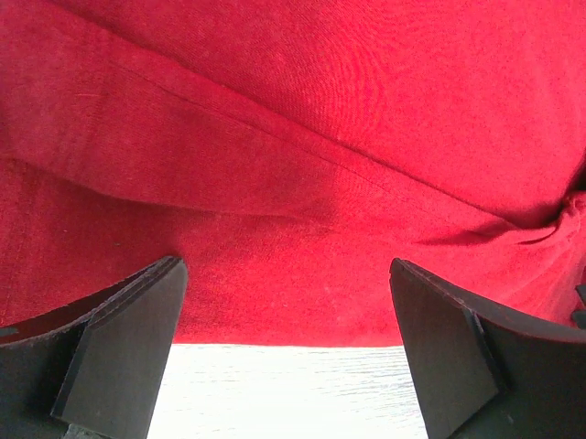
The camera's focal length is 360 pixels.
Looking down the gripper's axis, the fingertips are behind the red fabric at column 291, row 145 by 43mm.
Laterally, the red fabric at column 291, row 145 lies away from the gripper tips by 3mm right.
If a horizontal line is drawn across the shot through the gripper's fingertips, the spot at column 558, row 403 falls below it.
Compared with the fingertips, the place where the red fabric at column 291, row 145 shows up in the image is higher.
